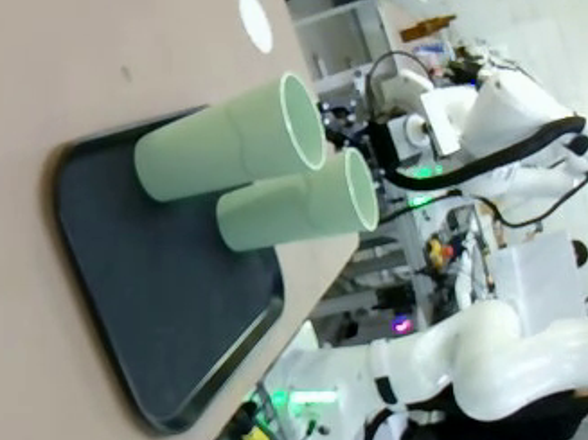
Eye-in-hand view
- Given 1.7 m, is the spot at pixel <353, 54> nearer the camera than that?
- Nope.
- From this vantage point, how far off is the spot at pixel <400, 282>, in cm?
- 272.9 cm.
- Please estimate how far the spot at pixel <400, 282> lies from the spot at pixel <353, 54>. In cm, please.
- 191.4 cm.
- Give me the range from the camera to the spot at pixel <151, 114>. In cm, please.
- 64.0 cm.
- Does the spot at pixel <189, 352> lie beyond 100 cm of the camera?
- Nope.
